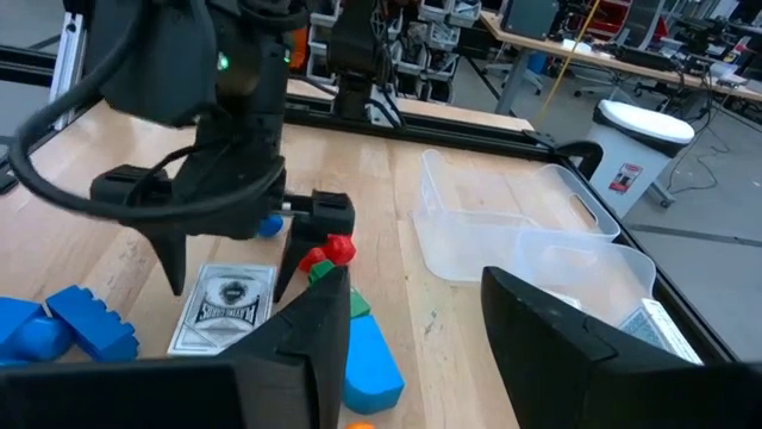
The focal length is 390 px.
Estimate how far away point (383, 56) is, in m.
0.553
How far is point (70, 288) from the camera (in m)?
0.278
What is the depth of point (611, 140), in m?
1.841
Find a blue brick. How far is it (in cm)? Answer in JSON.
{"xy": [104, 337], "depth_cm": 25.6}
